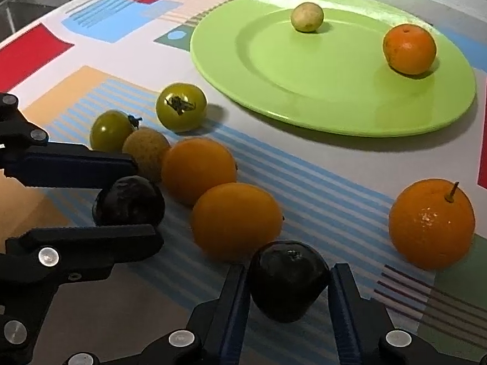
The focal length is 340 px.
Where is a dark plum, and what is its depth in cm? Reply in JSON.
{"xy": [288, 281], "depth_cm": 10.6}
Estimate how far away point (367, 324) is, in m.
0.082
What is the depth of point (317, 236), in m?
0.156
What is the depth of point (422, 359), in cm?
6.7
